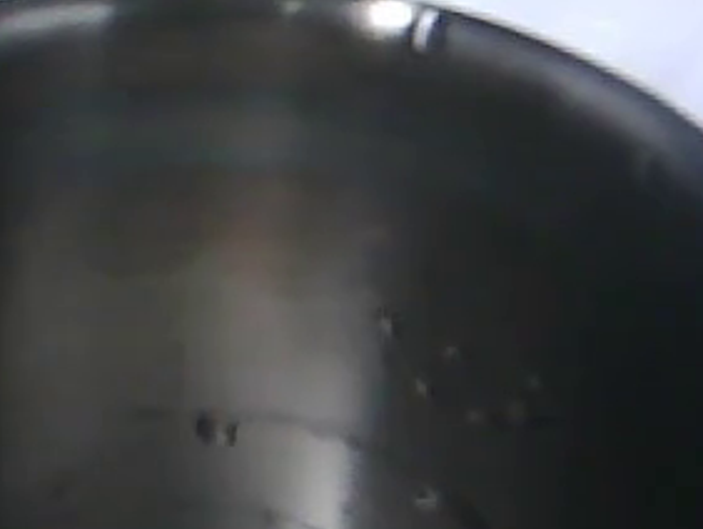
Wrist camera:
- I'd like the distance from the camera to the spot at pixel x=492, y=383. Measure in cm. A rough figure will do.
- Close to 12 centimeters.
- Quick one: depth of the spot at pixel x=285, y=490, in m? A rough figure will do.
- 0.14 meters or so.
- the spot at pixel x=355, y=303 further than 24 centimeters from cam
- nope
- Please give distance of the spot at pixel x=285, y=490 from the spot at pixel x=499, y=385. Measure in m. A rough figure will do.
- Around 0.03 meters.
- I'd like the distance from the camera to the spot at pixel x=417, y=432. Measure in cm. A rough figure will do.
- That's 13 centimeters.
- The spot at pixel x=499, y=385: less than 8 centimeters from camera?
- nope
